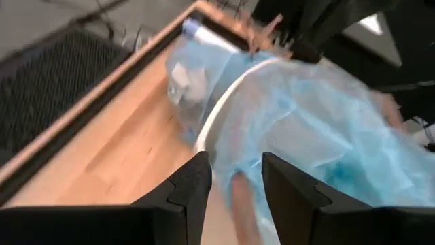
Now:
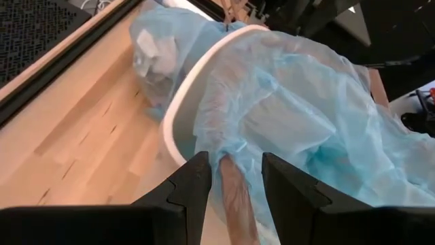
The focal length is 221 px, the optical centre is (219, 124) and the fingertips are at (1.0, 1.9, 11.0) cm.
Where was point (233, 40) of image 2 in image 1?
[255, 71]
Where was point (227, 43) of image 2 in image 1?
[250, 73]
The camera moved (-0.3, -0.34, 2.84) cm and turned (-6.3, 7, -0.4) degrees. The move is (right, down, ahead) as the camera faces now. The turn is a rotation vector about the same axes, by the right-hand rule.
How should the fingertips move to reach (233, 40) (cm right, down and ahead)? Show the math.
Match in image 1: (255, 71)
Lens distortion: small
Corrected for the turn = (255, 71) rotated by (6.3, -7, 0.4) degrees = (229, 45)
Parallax in y = 45 - 40 = 5 px, too small to triangulate
Depth: about 19.4 cm
Right of the camera = (x - centre x) * depth / focal length = (233 - 219) * 19.4 / 221 = 1.2 cm
Down from the camera = (y - centre y) * depth / focal length = (40 - 124) * 19.4 / 221 = -7.4 cm
Offset = (right, down, depth) - fingertips = (1.2, -7.4, 19.4) - (1.0, 1.9, 11.0) = (0.2, -9.3, 8.4) cm
Between the fingers? no
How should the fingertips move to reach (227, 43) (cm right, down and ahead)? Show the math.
Match in image 1: (250, 73)
Lens distortion: small
Corrected for the turn = (250, 73) rotated by (6.3, -7, 0.4) degrees = (224, 47)
Parallax in y = 47 - 43 = 4 px, too small to triangulate
Depth: about 19.1 cm
Right of the camera = (x - centre x) * depth / focal length = (227 - 219) * 19.1 / 221 = 0.7 cm
Down from the camera = (y - centre y) * depth / focal length = (43 - 124) * 19.1 / 221 = -7.0 cm
Offset = (right, down, depth) - fingertips = (0.7, -7.0, 19.1) - (1.0, 1.9, 11.0) = (-0.3, -8.9, 8.1) cm
Between the fingers? no
